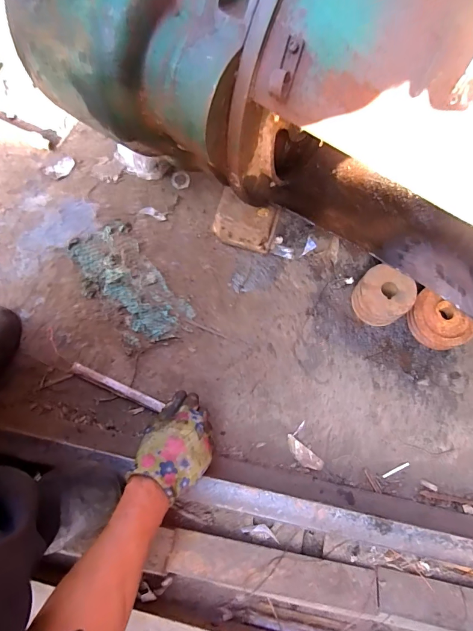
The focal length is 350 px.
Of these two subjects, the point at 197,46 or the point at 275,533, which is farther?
the point at 275,533

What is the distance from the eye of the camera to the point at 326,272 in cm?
66.4

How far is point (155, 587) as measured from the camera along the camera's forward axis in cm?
52.2

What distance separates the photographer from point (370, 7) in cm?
35.1

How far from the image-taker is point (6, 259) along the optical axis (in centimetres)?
72.5

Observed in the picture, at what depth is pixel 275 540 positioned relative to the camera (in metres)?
0.524

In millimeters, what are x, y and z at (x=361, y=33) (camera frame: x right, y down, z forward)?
(123, -265, 355)

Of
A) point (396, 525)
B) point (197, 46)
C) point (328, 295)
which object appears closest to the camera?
point (197, 46)

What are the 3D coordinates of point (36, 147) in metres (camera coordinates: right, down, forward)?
(-0.395, -0.328, 0.788)

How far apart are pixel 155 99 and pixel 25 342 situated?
0.478 metres

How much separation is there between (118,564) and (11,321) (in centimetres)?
47.8

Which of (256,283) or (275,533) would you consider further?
(256,283)

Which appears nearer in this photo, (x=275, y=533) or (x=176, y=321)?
(x=275, y=533)

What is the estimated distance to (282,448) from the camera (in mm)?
586

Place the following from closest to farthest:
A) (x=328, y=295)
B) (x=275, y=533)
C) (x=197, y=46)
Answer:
(x=197, y=46)
(x=275, y=533)
(x=328, y=295)

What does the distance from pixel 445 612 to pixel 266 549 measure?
0.279 metres

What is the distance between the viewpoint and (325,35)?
0.370 meters

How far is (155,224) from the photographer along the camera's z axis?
2.373 ft

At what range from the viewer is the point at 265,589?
0.480m

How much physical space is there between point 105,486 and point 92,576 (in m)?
0.136

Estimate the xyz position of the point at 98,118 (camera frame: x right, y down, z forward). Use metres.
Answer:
(-0.166, -0.237, 0.480)

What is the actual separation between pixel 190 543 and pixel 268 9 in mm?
681

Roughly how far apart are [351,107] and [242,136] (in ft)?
0.460
